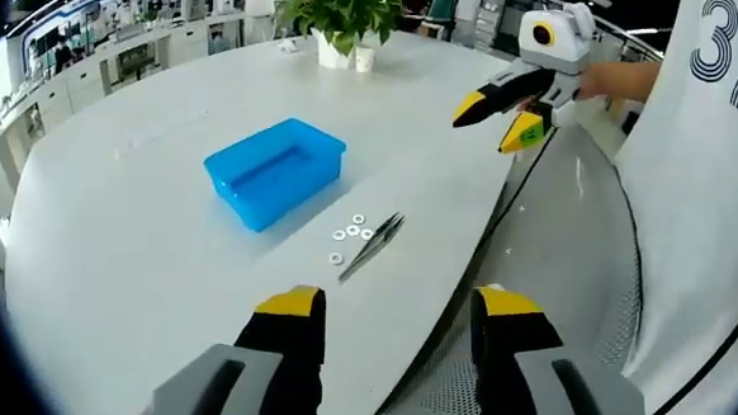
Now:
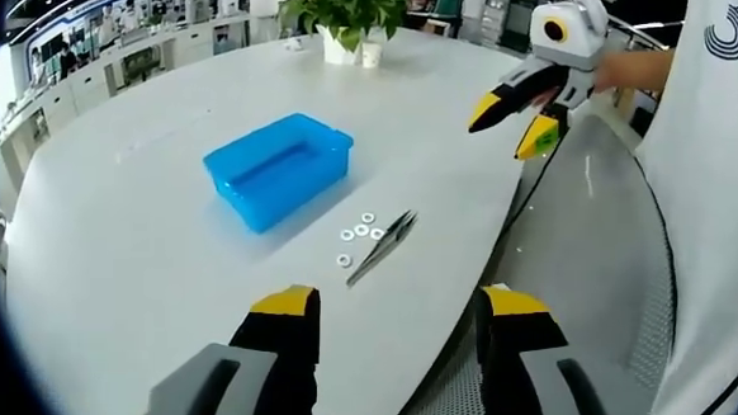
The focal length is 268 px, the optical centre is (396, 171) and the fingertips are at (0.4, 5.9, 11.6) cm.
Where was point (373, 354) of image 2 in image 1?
[363, 345]
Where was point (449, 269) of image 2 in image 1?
[434, 268]
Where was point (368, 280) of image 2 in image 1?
[359, 277]
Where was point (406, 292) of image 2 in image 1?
[393, 288]
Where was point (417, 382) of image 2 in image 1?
[402, 372]
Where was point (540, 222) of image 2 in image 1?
[523, 225]
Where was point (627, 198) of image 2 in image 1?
[603, 204]
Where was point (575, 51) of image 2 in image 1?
[561, 55]
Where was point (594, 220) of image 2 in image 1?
[572, 223]
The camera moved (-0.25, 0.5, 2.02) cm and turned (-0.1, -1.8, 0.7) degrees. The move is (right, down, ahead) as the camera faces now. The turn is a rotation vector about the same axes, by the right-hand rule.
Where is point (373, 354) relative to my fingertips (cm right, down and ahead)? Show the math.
In image 1: (363, 345)
Lens distortion: too large to triangulate
Depth by eye ~ 18.0 cm
Right of the camera ~ -1.9 cm
Down from the camera ~ 14.9 cm
From the fingertips = (right, down, depth) - fingertips = (-1.9, 14.9, 18.0) - (0.4, 5.9, 11.6) = (-2.3, 9.0, 6.4) cm
Would closing now pinch that exact spot? no
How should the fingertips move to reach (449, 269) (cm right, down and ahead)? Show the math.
In image 1: (434, 268)
Lens distortion: small
Corrected for the turn = (434, 268) rotated by (0.1, 1.8, -0.7) degrees = (444, 267)
Shift in x = 444 - 449 = -5 px, too small to triangulate
Depth by eye ~ 26.0 cm
Right of the camera ~ 5.4 cm
Down from the camera ~ 10.2 cm
From the fingertips = (right, down, depth) - fingertips = (5.4, 10.2, 26.0) - (0.4, 5.9, 11.6) = (5.0, 4.3, 14.4) cm
Would closing now pinch that exact spot? no
